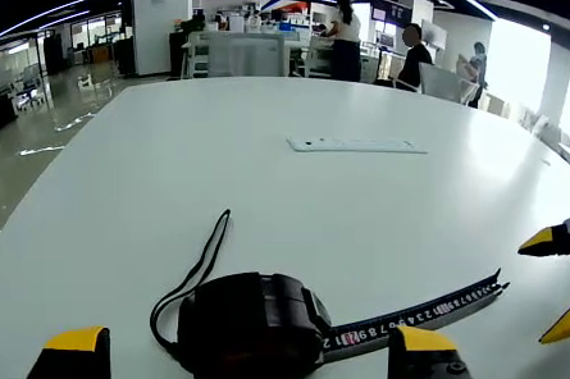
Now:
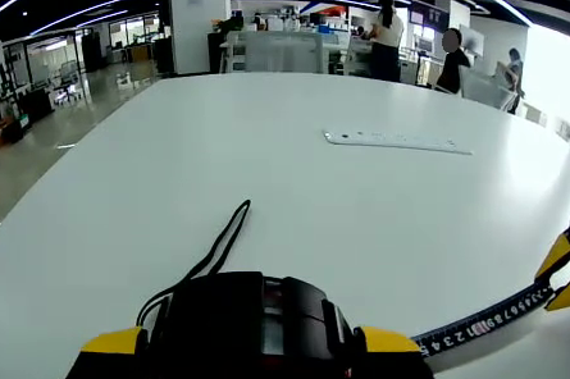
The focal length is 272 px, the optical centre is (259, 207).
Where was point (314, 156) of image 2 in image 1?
[282, 164]
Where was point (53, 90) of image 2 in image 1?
[16, 95]
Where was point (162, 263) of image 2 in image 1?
[159, 270]
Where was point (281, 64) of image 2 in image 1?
[242, 63]
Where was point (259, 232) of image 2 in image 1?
[240, 237]
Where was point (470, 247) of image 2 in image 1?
[425, 240]
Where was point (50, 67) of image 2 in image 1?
[13, 71]
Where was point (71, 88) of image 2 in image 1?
[33, 93]
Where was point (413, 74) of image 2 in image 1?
[374, 69]
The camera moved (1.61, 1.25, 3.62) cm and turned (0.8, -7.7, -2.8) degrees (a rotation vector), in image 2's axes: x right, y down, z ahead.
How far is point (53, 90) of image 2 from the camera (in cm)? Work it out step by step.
Match in image 1: (16, 95)
Lens distortion: too large to triangulate
Depth by eye ≈ 368.8 cm
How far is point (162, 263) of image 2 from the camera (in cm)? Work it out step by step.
Match in image 1: (159, 270)
Lens distortion: too large to triangulate
Depth by eye ≈ 20.4 cm
